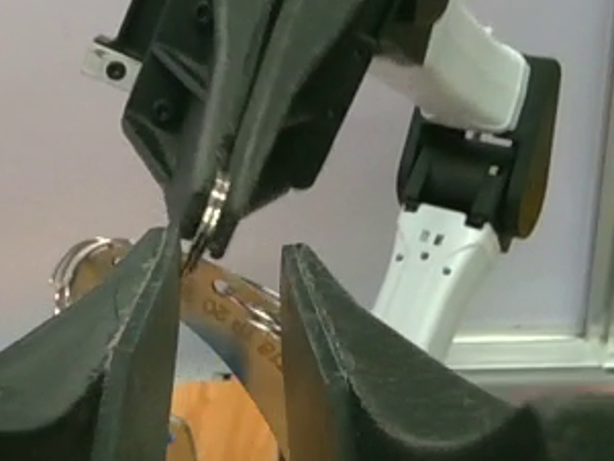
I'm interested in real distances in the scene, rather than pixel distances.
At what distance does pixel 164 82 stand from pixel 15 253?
64.9 centimetres

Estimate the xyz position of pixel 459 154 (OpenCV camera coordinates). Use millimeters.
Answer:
(104, -53, 559)

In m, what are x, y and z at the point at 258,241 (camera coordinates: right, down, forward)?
(-0.050, 0.010, 0.805)

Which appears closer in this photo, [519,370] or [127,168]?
[127,168]

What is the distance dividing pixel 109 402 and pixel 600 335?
809 mm

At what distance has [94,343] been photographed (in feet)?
0.30

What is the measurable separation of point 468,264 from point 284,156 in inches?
13.24

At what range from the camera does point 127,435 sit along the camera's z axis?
8.8 centimetres

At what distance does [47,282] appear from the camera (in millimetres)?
827

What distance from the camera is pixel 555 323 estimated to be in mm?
840

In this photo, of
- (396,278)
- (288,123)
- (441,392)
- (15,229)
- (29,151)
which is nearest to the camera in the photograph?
(441,392)

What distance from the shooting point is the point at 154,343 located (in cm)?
11.1

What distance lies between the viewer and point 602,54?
0.68 m

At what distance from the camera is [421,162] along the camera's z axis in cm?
56.7

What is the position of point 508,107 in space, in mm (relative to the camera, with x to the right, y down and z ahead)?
(130, -80, 524)

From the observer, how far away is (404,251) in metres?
0.56

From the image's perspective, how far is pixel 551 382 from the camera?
790 millimetres

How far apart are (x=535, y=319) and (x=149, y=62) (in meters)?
0.69

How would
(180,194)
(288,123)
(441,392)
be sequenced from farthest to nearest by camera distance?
1. (288,123)
2. (180,194)
3. (441,392)

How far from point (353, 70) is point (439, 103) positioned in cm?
25.7

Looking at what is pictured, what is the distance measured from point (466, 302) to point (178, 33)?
0.38 metres

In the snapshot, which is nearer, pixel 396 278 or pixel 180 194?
pixel 180 194
